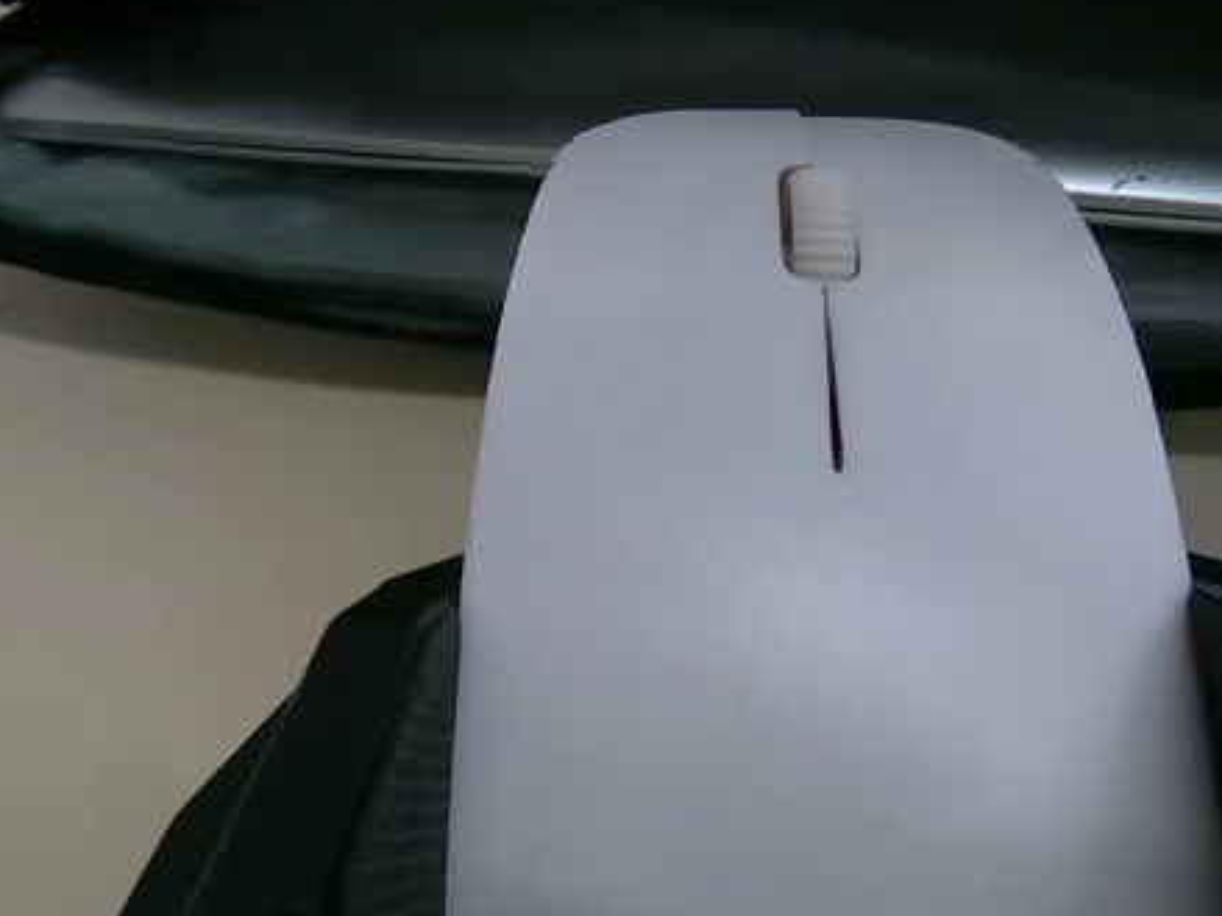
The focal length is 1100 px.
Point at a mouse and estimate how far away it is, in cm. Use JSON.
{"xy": [833, 833], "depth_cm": 7.2}
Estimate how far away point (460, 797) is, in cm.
7.5
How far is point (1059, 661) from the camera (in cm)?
7.8
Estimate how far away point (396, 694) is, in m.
0.07
